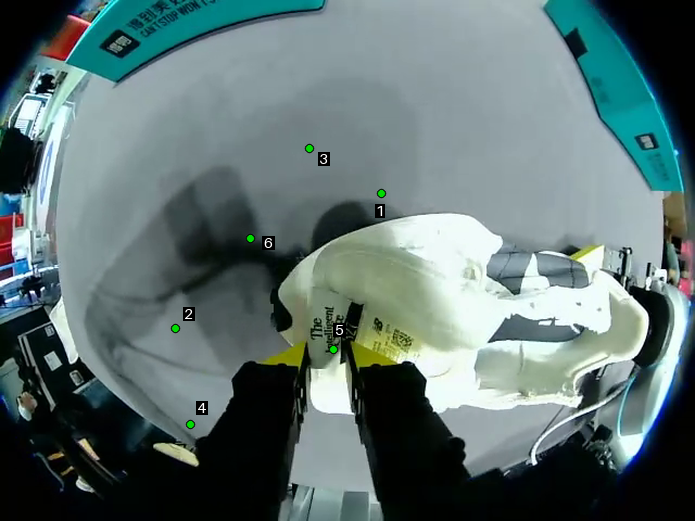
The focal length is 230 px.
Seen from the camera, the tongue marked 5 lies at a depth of 11 centimeters.
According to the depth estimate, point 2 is 19 centimeters from the camera.
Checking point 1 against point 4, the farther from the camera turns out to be point 4.
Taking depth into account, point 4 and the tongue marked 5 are 31 centimeters apart.
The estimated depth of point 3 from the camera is 15 centimeters.
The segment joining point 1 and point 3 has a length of 6 centimeters.
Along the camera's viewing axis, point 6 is 17 centimeters out.
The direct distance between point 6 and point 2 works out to 14 centimeters.
